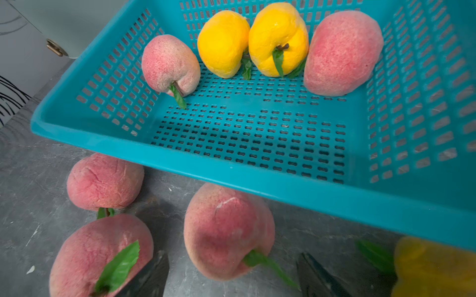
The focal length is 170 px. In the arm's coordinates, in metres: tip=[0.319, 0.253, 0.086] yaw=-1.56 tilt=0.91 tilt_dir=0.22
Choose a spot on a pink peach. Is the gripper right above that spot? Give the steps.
Pink peach: at (226, 226)
Going straight down, the gripper lands at: (239, 241)
Offset right in the picture ~ -0.008 m
Offset up in the picture ~ 0.008 m
Picture right, in the arm's axes = (cos(yaw), sin(yaw)) = (cos(-1.56), sin(-1.56)) = (0.011, -1.000)
Picture up, in the arm's axes = (-sin(yaw), cos(yaw)) = (1.000, 0.011)
Move = offset right * picture right + offset up * picture up = -0.008 * (0.011, -1.000) + 0.008 * (1.000, 0.011) = (0.008, 0.008) m
Target = tip + move = (0.319, 0.253) + (0.008, 0.008) = (0.327, 0.261) m
Length of the move = sqrt(0.008**2 + 0.008**2) = 0.011 m
Lined up (within 0.02 m)? 0.011 < 0.02, so yes
